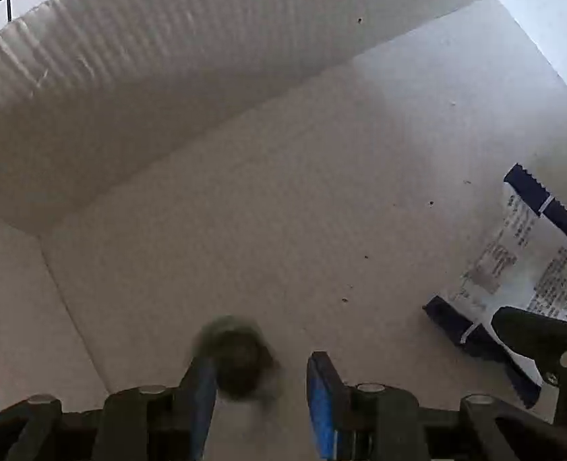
**Question:** The surface at (426, 367) vs the surface at (48, 128): is the first one nearer the camera?
a: Yes
b: No
**Answer:** b: No

**Question:** Say the depth of the surface at (272, 454).
a: 5.0 inches
b: 7.6 inches
c: 11.6 inches
d: 3.2 inches
**Answer:** b: 7.6 inches

**Question:** Camera distance of the surface at (473, 417)?
a: 6.3 inches
b: 3.4 inches
**Answer:** b: 3.4 inches

**Question:** what depth is the surface at (365, 260) at
a: 16.6 inches
b: 8.3 inches
**Answer:** b: 8.3 inches

**Question:** Camera-to-surface at (157, 104) range?
a: 4.5 inches
b: 2.6 inches
c: 7.5 inches
**Answer:** c: 7.5 inches

**Question:** Need depth of the surface at (340, 401) from the camera.
a: 6.3 inches
b: 4.0 inches
**Answer:** b: 4.0 inches

